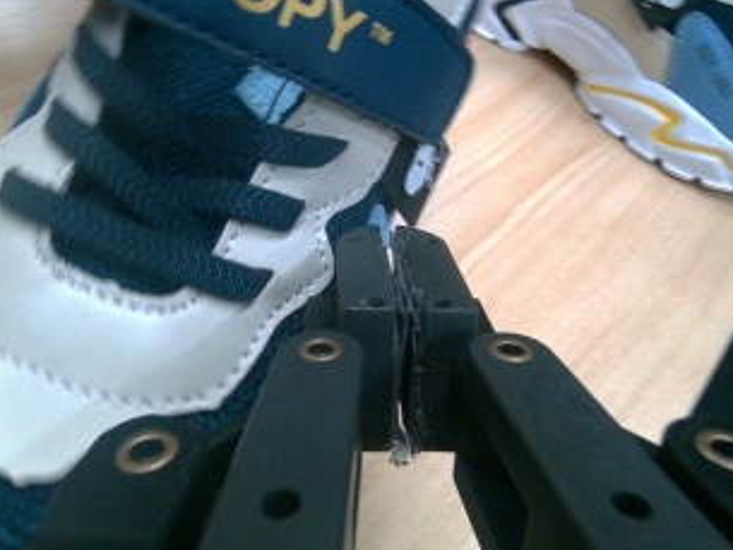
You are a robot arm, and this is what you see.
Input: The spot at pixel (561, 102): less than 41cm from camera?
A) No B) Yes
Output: B)
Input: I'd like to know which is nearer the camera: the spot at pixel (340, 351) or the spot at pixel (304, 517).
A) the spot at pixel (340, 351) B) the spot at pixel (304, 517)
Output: B)
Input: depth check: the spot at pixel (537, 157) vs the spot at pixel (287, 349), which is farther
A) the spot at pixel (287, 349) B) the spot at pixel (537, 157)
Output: B)
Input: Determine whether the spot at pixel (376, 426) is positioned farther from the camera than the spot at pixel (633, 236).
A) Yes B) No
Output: B)
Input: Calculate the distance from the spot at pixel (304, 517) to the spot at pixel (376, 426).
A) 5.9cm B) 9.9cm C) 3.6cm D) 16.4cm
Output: C)
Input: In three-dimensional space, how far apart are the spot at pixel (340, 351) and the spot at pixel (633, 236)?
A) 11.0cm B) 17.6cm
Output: B)
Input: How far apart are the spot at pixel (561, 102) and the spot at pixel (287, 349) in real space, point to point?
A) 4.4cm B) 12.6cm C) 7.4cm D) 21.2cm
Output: D)
